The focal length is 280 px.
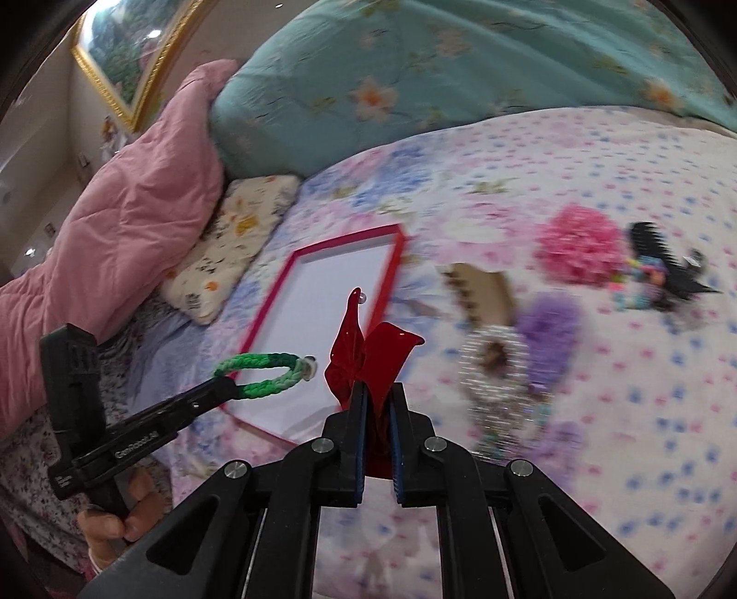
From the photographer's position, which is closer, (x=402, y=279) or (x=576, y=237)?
(x=576, y=237)

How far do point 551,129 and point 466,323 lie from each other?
0.382m

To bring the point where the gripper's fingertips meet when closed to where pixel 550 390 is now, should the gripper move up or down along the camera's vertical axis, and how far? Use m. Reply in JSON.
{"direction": "down", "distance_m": 0.022}

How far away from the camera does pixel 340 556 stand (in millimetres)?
184

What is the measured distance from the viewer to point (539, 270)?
248 millimetres

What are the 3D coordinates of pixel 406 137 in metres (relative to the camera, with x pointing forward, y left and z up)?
(0.484, -0.065, 0.357)

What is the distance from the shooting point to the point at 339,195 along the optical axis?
0.568m

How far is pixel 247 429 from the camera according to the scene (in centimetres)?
32.4

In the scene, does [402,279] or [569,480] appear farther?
[402,279]

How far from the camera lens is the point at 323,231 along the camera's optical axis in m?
0.517

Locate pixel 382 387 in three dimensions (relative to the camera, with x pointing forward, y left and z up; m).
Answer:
(0.115, -0.003, -0.029)

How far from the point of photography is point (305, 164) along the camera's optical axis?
0.630 metres

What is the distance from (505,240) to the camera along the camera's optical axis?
11.48 inches

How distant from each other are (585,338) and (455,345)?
0.121m

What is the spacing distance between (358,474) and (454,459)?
0.027 m

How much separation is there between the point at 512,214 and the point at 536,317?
0.176m

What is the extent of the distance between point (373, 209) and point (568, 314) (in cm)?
36.7

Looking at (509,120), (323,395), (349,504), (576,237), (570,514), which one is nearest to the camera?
(570,514)

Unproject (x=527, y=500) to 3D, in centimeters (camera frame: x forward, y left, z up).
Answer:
(5.2, -3.8, -4.5)

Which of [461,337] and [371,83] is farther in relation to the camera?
[371,83]

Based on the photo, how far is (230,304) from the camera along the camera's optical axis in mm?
556

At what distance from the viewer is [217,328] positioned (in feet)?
1.743

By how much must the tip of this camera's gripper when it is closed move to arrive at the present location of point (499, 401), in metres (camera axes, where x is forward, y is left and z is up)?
(0.076, -0.099, -0.032)

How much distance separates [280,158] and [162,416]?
2.288 feet

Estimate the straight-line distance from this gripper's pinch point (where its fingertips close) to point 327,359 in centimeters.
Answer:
20.3

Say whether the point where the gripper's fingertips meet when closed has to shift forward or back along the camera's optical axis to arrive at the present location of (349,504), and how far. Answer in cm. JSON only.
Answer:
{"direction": "back", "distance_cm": 6.4}

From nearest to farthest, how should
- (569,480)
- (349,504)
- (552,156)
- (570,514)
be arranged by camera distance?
(570,514) → (349,504) → (569,480) → (552,156)
